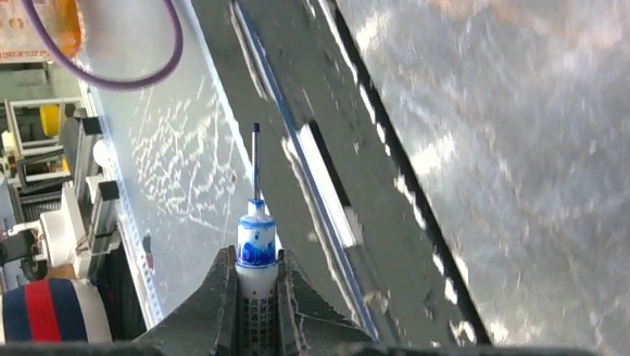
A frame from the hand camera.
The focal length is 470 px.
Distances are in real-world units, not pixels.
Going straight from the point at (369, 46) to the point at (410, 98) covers 0.03 m.
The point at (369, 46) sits 0.21 m from the camera.
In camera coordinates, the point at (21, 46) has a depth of 0.61 m.
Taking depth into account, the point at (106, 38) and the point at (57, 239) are 0.45 m apart.
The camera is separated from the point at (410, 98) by 0.20 m.
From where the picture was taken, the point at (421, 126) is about 0.20 m away.
